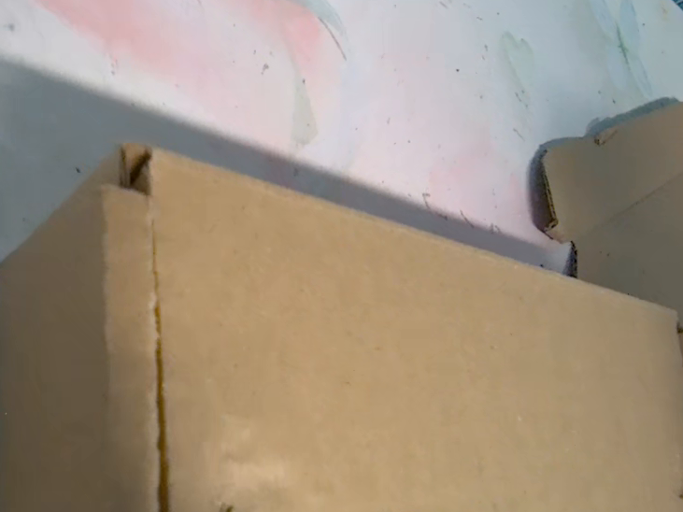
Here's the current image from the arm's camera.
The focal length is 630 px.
the box @ (x=381, y=405) minus point (x=201, y=266) depth: 33 millimetres
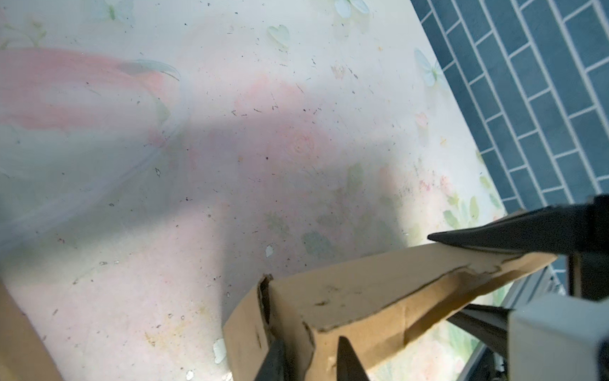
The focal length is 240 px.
point (x=67, y=6) minus point (x=541, y=313) depth: 183 millimetres
